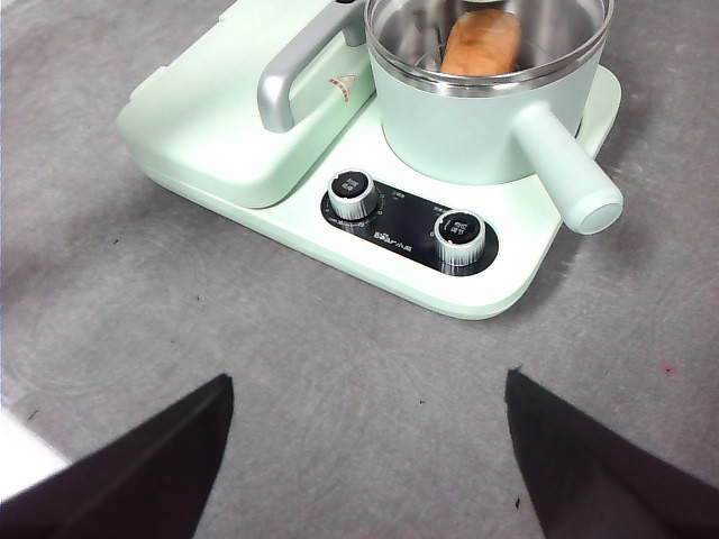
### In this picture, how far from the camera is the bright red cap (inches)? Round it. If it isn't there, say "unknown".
unknown

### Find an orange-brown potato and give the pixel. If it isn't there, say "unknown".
(484, 43)

